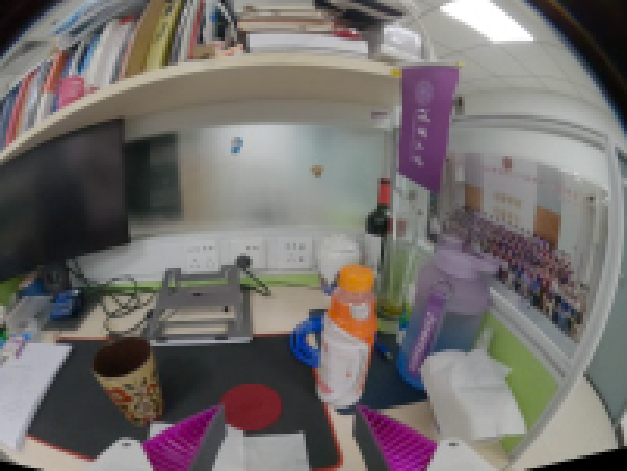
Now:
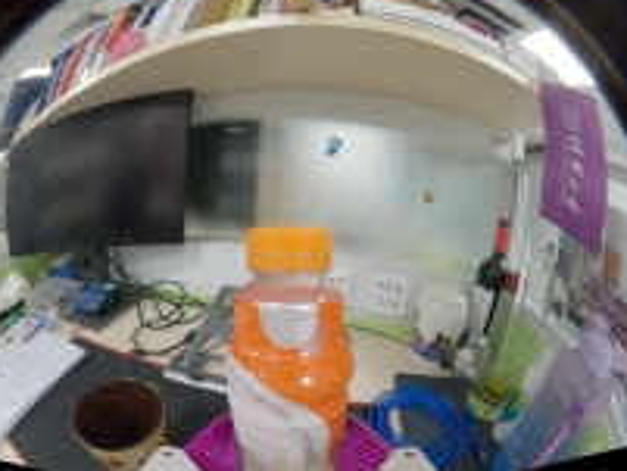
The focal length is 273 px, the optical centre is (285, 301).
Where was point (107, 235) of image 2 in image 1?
[67, 249]
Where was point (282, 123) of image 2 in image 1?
[195, 132]
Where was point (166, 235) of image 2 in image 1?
[115, 239]
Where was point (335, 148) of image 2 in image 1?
[238, 146]
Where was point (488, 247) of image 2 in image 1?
[374, 202]
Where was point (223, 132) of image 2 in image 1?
[149, 147]
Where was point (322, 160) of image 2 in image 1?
[229, 158]
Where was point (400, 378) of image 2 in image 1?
[313, 312]
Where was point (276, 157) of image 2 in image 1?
[192, 161]
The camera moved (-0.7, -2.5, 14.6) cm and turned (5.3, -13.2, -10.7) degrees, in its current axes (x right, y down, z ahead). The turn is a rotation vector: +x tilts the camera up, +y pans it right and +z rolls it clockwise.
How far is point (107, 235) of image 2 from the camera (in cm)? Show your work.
In image 1: (67, 249)
Lens distortion: too large to triangulate
Depth by eye ~ 46.1 cm
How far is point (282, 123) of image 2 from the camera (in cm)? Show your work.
In image 1: (195, 132)
Lens distortion: too large to triangulate
Depth by eye ~ 43.2 cm
